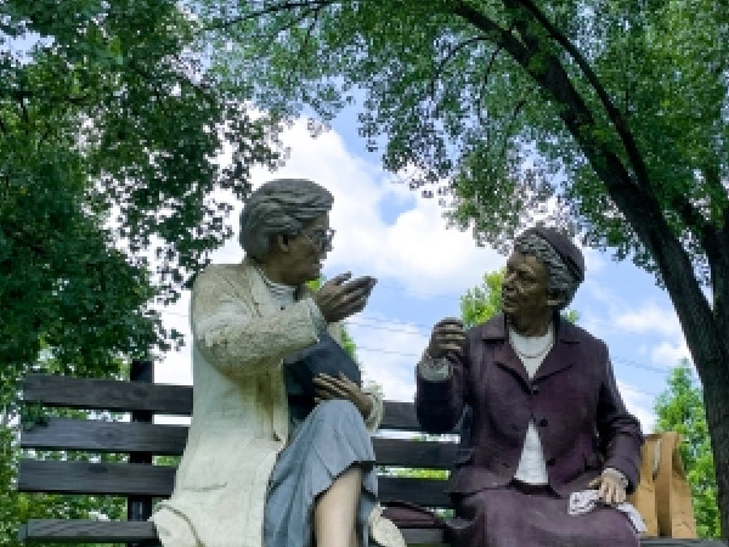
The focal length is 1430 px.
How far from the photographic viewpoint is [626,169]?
12167 mm

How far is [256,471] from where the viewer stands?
13.7ft

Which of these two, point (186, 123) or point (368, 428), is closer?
point (368, 428)

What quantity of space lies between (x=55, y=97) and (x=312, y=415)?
7575 millimetres

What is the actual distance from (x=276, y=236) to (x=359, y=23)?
29.0ft

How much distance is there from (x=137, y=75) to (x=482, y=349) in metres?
6.89

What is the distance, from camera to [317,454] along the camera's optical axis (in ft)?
13.4

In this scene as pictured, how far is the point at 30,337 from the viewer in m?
10.4

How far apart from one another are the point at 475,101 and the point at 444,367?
10057 millimetres

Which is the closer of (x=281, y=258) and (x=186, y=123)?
(x=281, y=258)

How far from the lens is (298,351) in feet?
14.1

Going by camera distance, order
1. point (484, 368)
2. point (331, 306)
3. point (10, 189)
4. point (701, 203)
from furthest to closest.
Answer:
point (701, 203) → point (10, 189) → point (484, 368) → point (331, 306)

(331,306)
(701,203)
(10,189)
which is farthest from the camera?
(701,203)

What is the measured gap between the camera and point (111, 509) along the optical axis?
1804cm

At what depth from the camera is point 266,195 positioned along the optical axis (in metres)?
4.56

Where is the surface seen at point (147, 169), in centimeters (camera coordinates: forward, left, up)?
(1133, 171, 82)

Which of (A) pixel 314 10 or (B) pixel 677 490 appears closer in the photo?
(B) pixel 677 490

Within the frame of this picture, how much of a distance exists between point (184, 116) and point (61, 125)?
4.59ft

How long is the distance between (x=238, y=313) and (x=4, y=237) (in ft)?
20.2

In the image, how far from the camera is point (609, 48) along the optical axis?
12365mm

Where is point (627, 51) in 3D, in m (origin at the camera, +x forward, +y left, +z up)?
(12.00, -2.22, 1.87)

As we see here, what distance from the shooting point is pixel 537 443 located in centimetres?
487

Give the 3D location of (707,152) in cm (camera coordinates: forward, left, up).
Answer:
(1101, -266, 94)
